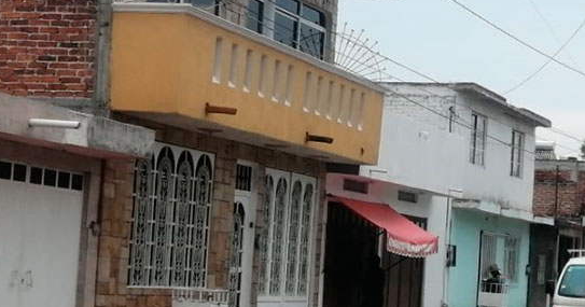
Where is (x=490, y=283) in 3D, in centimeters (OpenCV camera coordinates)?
(511, 336, 3480)

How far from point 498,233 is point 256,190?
56.9ft

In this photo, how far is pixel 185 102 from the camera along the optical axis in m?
17.7

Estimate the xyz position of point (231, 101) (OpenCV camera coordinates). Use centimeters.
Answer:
(-87, -73, 1897)

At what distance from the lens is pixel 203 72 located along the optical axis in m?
18.1

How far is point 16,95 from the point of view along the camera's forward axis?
17607mm

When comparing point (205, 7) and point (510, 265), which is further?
point (510, 265)

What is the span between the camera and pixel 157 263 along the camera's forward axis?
1956 centimetres

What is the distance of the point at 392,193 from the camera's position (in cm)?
2965

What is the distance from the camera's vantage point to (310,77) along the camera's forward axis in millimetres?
21943

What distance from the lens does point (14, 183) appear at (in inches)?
647

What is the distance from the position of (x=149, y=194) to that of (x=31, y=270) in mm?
2947

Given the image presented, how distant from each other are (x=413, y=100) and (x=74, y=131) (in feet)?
67.3

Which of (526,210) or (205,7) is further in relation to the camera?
(526,210)

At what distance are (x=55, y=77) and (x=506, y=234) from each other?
24106 mm

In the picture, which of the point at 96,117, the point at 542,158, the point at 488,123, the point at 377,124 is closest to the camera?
the point at 96,117

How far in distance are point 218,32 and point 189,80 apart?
1062 mm

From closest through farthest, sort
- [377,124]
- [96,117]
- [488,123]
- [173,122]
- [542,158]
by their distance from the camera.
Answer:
[96,117], [173,122], [377,124], [488,123], [542,158]

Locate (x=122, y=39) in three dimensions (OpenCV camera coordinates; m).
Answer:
(-2.24, -1.51, 17.69)

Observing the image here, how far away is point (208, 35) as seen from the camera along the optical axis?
18140 millimetres

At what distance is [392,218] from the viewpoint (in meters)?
27.5

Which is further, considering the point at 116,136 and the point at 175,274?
the point at 175,274

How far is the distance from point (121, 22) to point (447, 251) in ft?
57.6
